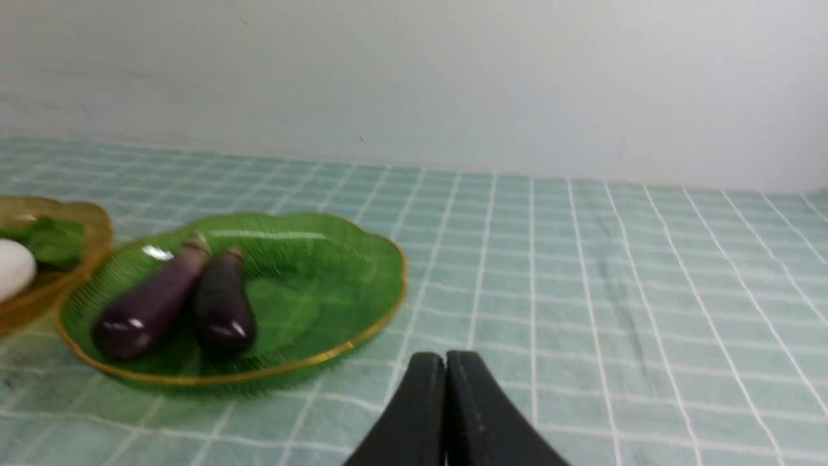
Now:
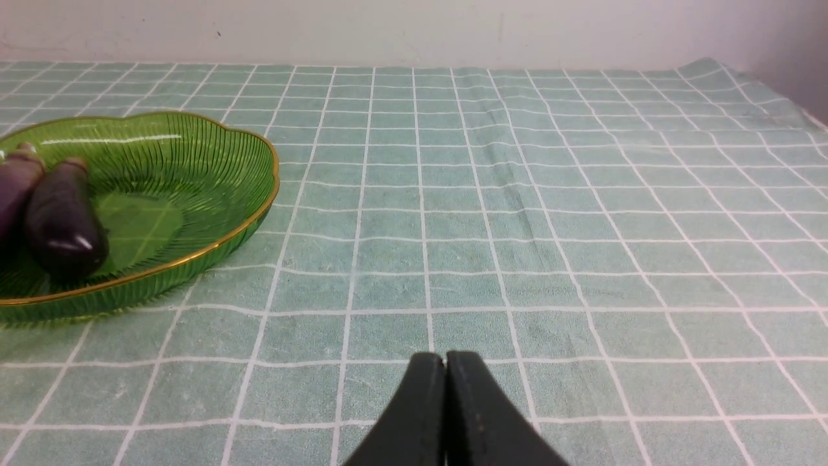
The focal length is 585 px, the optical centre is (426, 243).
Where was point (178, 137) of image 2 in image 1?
[322, 236]
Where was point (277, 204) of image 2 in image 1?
[400, 305]
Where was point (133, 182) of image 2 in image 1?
[279, 271]
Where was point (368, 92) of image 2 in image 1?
[488, 199]
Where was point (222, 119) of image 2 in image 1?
[358, 218]
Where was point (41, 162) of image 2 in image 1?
[208, 250]
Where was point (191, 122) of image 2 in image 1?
[333, 224]
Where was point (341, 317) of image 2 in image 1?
hidden
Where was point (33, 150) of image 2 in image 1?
[203, 240]
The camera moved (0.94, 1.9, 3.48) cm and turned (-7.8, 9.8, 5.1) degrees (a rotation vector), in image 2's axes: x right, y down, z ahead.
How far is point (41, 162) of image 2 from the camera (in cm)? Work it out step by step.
In image 1: (208, 250)
Lens distortion: small
With the camera's turn undone = (208, 250) rotated by (7.8, -9.8, -5.1) degrees = (81, 193)
Disparity in x = 81 - 41 = 40 px
Pixels from centre = 81 - 426 = -345 px
Depth = (focal length × move right - pixels from centre × move ahead) / disparity = (585 × 0.94 - (-345) × 3.48) / 40 = (549.9 - (-1200.6)) / 40 = 1750.5 / 40 = 43.8 cm
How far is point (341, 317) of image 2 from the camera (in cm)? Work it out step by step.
In image 1: hidden, so can't triangulate
Depth by eye ≈ 34.5 cm
